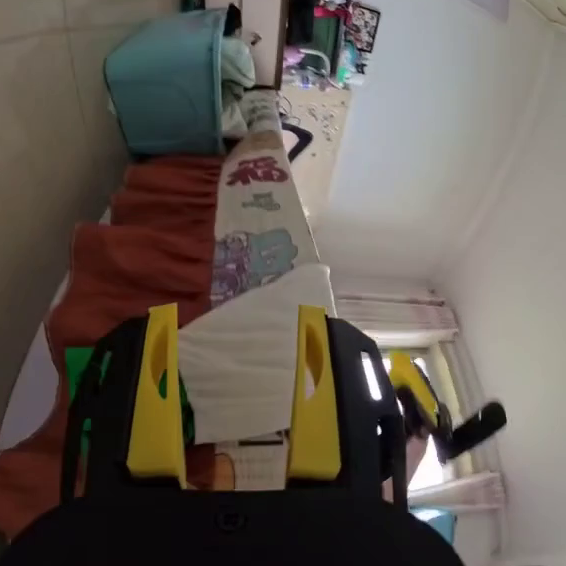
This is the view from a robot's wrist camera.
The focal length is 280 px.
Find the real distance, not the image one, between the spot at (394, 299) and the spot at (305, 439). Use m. 2.90 m
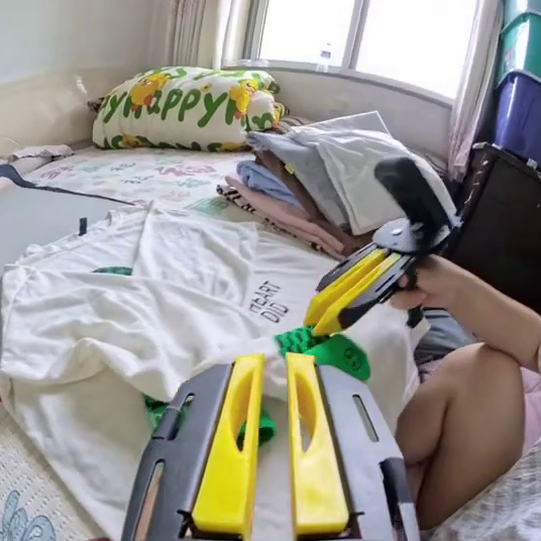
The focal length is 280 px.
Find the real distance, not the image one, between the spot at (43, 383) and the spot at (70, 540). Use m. 0.15 m
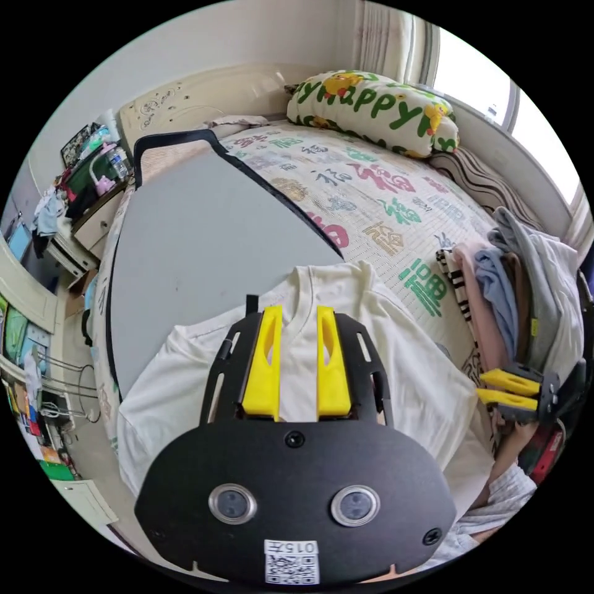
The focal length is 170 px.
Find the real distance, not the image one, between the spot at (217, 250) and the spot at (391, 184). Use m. 0.48 m
